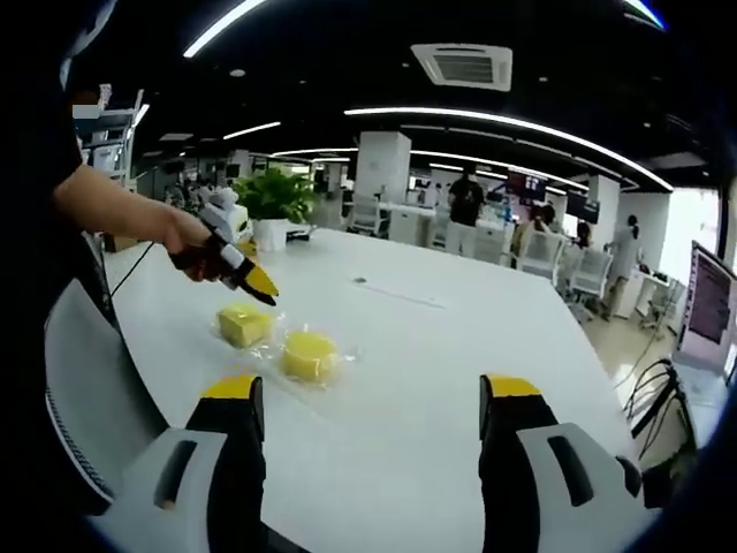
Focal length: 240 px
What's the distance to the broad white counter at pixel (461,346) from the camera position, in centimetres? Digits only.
43.6
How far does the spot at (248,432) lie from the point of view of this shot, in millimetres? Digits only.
63
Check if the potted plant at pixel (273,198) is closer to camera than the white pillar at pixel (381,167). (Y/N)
Y.
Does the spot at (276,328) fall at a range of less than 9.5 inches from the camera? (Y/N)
N.
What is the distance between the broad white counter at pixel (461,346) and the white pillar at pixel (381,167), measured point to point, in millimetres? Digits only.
5606
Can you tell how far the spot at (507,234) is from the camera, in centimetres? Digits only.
303.2
